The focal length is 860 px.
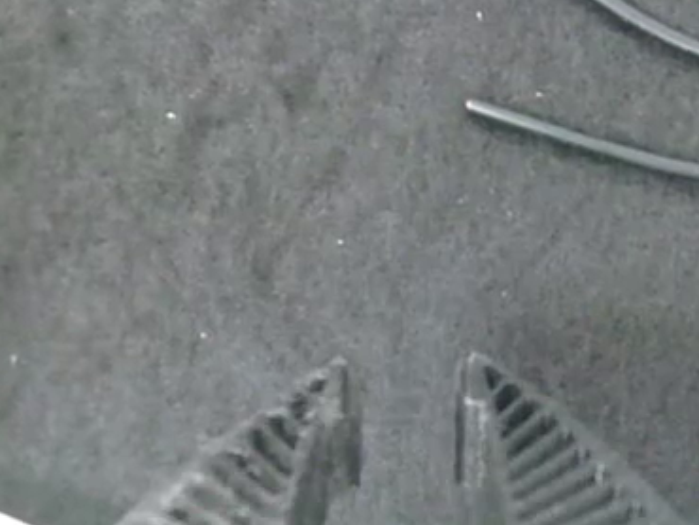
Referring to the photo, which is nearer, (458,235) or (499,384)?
(499,384)

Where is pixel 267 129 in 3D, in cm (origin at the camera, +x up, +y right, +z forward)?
(2.5, -1.5, 16.1)

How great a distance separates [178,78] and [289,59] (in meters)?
0.021

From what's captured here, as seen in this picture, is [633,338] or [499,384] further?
[633,338]

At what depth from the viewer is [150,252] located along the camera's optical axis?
0.540 ft

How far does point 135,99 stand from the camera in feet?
0.547

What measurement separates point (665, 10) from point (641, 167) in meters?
0.028

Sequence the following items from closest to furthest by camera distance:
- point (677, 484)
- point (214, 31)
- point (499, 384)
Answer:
point (499, 384), point (677, 484), point (214, 31)

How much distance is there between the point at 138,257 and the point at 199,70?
3.7 cm

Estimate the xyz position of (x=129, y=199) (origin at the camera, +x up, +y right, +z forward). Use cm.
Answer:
(1.2, -4.1, 16.6)

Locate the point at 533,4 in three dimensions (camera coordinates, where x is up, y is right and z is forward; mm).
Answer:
(46, 33, 153)

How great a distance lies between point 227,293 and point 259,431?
5.4 cm

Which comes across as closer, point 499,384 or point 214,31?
point 499,384

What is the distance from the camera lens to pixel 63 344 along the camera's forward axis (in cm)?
16.7

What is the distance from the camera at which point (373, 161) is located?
0.514ft

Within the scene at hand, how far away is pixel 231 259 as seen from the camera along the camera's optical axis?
161 millimetres

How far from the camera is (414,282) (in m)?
0.153

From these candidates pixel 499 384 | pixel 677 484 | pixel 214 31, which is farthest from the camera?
pixel 214 31

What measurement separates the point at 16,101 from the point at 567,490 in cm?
12.8

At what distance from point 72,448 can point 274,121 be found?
0.071m

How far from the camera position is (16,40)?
0.564 feet

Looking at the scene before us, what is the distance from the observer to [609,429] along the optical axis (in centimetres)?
14.4

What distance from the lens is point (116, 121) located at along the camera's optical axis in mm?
167
